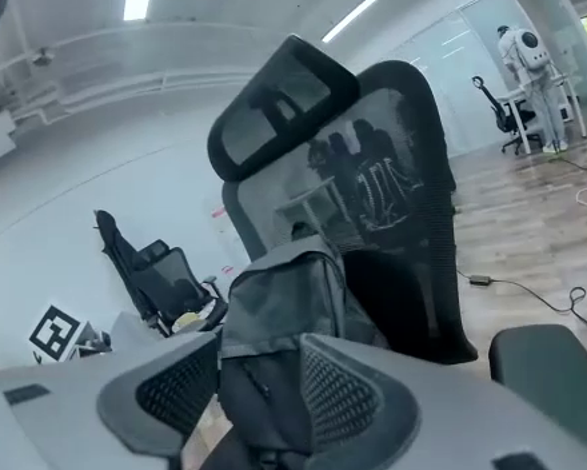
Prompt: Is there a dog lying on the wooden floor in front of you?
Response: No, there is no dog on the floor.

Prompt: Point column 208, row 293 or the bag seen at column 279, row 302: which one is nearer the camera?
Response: bag seen at column 279, row 302

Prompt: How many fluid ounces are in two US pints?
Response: 32 fluid ounces

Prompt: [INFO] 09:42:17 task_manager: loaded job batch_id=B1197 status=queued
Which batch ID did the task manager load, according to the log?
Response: B1197

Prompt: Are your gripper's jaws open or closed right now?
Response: Open

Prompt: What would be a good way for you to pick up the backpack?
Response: Lift it by its top handle

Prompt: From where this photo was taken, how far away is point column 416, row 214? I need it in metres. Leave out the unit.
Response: 0.30

